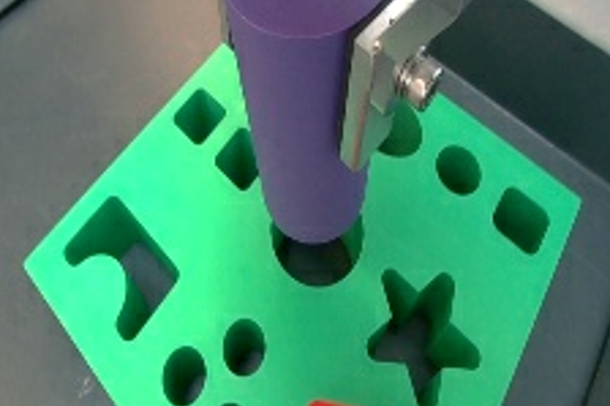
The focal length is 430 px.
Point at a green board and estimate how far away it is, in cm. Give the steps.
Position in the image: (456, 243)
Opposite edges: (78, 207), (511, 379)
Size in the image = √((511 - 78)² + (379 - 207)²) = 466 px
Physical size ≈ 24.5 cm
Depth = focal length · physical size / size in the image = 430 · 24.5 / 466 = 22.6 cm
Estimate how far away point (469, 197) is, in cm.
24.8
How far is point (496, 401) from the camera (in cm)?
20.3
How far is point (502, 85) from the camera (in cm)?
32.4
